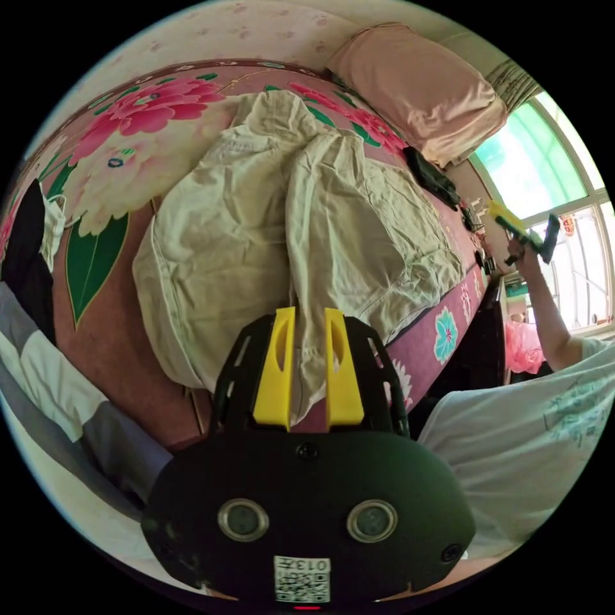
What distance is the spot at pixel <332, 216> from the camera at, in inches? Around 11.9 inches
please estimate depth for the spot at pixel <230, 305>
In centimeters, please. Around 20.4 centimeters
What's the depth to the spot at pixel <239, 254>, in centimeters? Around 21.9 centimeters
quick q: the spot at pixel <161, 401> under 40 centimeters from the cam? Yes
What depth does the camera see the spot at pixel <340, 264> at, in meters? Around 0.281 meters
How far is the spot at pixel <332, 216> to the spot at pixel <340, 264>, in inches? Around 3.9 inches
